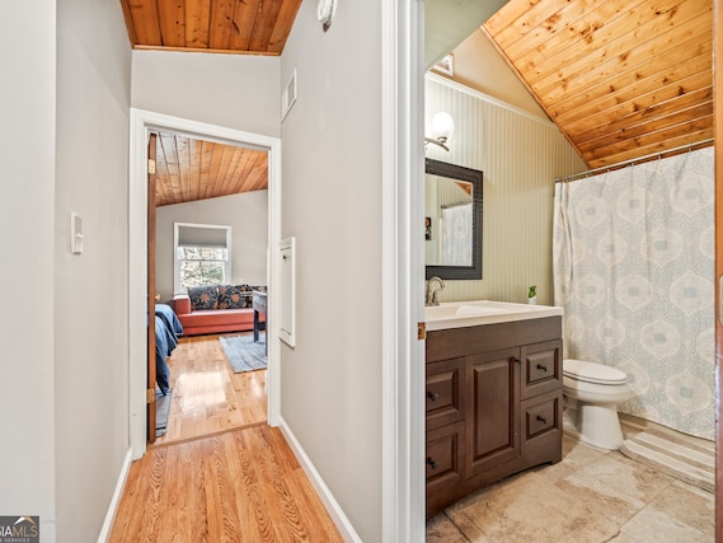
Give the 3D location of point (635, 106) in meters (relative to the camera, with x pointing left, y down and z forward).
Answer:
(-2.13, -1.28, 2.56)

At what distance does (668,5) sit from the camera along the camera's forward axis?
2083 millimetres

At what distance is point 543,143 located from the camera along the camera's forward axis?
2.88m

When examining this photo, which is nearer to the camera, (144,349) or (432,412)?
(432,412)

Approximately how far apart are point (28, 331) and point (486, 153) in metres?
2.68

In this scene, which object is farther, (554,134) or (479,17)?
(554,134)

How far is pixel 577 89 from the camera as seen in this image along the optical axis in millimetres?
2690

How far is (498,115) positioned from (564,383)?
6.71ft

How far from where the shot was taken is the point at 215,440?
6.97ft

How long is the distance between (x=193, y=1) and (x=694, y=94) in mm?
3254

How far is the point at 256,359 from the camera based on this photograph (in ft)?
13.2

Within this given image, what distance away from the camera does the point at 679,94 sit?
2349 millimetres

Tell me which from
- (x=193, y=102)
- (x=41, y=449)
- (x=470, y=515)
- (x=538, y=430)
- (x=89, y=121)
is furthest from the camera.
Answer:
(x=193, y=102)

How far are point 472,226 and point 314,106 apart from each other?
53.8 inches

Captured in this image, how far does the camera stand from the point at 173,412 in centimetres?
251

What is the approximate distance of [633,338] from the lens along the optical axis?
7.96 feet

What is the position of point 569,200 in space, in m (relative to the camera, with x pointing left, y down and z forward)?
(-1.75, -0.60, 2.78)

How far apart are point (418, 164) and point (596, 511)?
175cm

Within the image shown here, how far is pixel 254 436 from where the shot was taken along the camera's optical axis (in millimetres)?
2177

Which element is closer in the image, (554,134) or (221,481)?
(221,481)

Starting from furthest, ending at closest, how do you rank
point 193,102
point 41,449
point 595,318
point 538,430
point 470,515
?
point 595,318 > point 193,102 > point 538,430 > point 470,515 > point 41,449

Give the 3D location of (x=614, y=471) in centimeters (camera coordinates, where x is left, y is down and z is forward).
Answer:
(-138, 109, 180)

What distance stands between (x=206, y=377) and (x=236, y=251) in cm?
391
